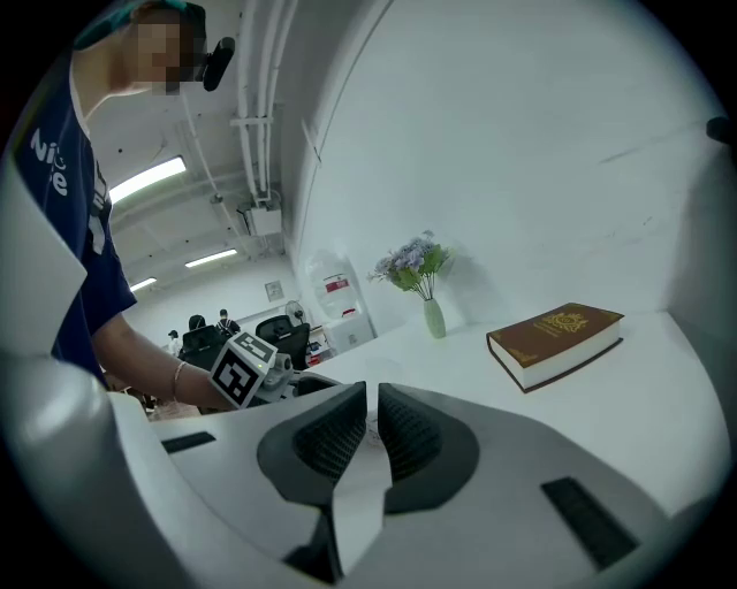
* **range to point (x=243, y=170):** 2.115 metres
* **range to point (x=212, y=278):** 3.924 metres
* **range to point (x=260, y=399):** 0.176 metres
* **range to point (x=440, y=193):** 0.503 metres
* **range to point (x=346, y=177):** 0.984 metres
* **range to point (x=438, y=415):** 0.060 metres
